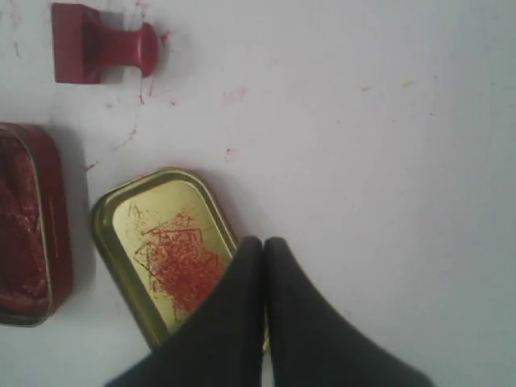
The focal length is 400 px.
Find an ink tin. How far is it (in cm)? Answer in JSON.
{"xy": [60, 242], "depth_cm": 25.3}
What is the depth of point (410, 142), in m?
0.213
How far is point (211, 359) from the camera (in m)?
0.064
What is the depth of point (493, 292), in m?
0.221
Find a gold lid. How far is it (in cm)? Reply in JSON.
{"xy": [153, 226], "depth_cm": 24.5}
